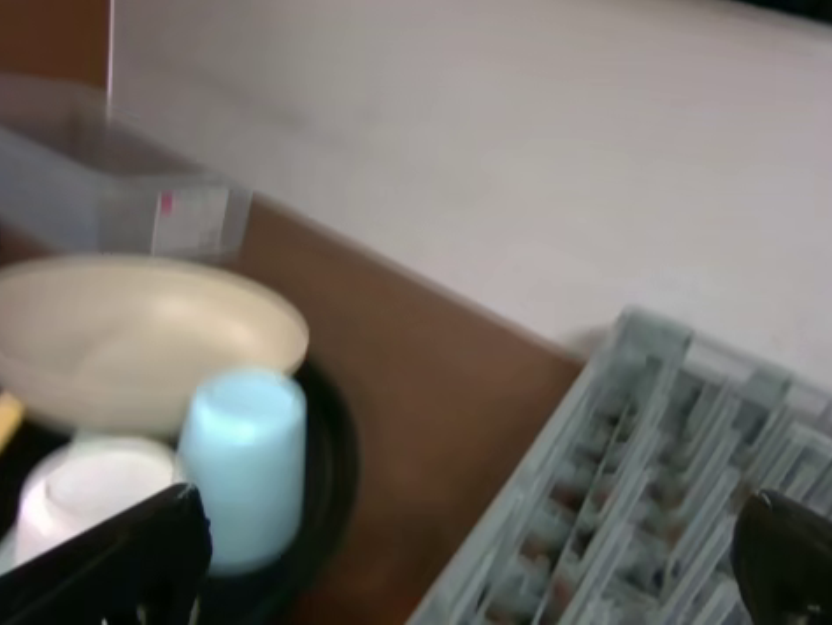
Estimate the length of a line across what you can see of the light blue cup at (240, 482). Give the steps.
Physical span ≈ 10.8 cm
Opposite edges: (237, 572), (244, 368)
Apparent span = √((244 − 237)² + (572 − 368)²) = 204 px
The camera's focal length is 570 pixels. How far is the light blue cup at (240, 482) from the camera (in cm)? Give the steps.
Distance = focal length × physical span ÷ apparent span = 570 × 10.8 ÷ 204 = 30.2 cm
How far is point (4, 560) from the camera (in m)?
0.27
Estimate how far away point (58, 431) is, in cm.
33.2
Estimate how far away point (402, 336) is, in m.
0.59
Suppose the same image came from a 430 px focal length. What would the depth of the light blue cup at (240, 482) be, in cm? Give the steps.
Distance = focal length × physical span ÷ apparent span = 430 × 10.8 ÷ 204 = 22.8 cm
